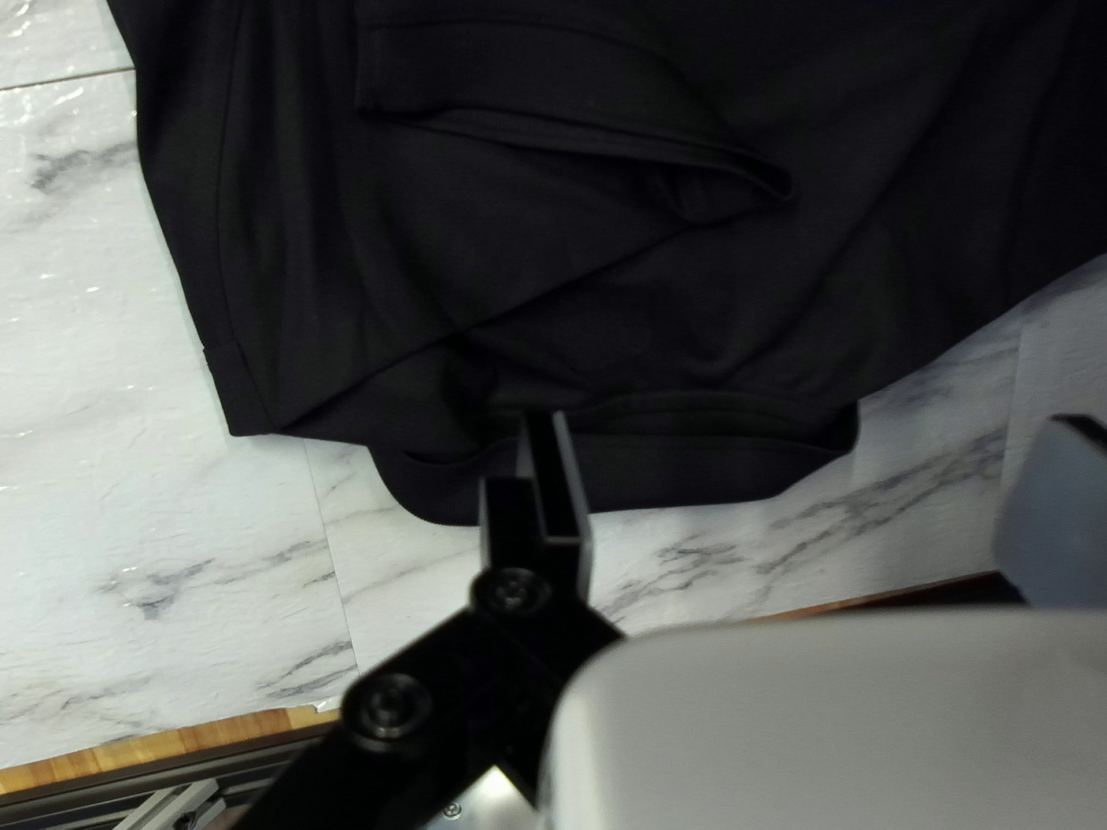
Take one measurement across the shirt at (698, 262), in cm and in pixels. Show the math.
Actual span: about 35.1 cm
Opposite edges: (175, 262), (1083, 262)
Span in pixels = 1083 - 175 = 908 px
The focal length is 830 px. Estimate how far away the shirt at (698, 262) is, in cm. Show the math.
Depth = focal length * actual span / span in pixels = 830 * 35.1 / 908 = 32.1 cm
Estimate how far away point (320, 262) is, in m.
0.28
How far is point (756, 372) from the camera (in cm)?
33.0
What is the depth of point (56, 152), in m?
0.28
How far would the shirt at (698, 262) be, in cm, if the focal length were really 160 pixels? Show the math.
Depth = focal length * actual span / span in pixels = 160 * 35.1 / 908 = 6.2 cm
